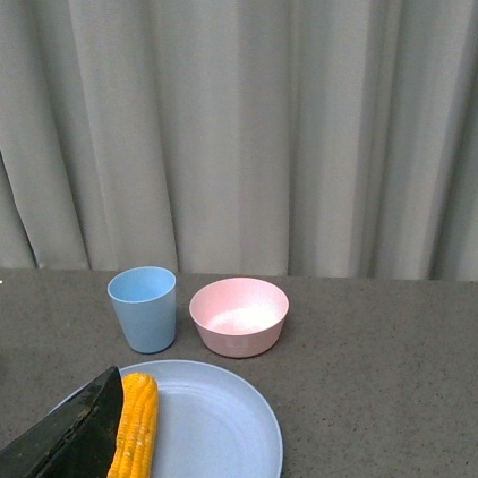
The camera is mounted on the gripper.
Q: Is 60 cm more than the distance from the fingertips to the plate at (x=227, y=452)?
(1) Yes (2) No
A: (1) Yes
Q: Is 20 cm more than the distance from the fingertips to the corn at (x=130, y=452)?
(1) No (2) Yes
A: (1) No
